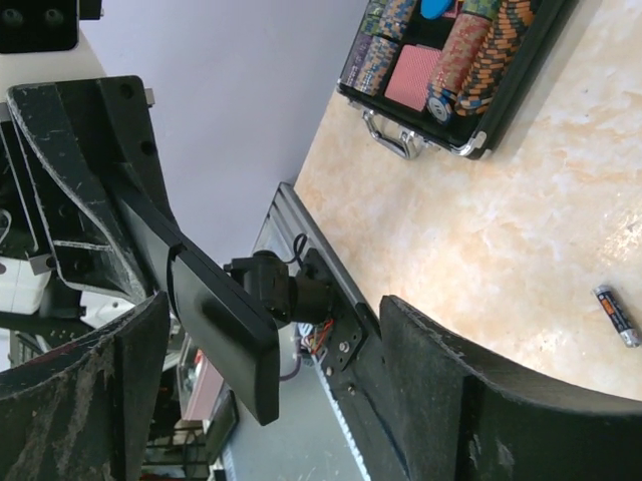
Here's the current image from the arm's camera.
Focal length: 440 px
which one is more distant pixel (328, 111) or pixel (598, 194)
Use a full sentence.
Seen from the camera, of pixel (328, 111) and pixel (598, 194) the further one is pixel (328, 111).
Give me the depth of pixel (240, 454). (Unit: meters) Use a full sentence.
The camera is separated from pixel (240, 454) by 0.790 metres.
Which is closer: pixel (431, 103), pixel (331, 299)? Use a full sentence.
Between pixel (331, 299) and pixel (431, 103), the nearer to the camera turns out to be pixel (431, 103).
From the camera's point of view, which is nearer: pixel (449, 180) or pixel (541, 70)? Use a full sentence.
Between pixel (449, 180) and pixel (541, 70), the lens is nearest to pixel (541, 70).
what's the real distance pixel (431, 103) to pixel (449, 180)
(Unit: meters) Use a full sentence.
As the crow flies, pixel (431, 103) to pixel (449, 180) is 0.082 metres.
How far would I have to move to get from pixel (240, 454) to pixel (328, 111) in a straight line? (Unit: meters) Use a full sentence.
Pixel (240, 454) and pixel (328, 111) are 0.636 metres apart.
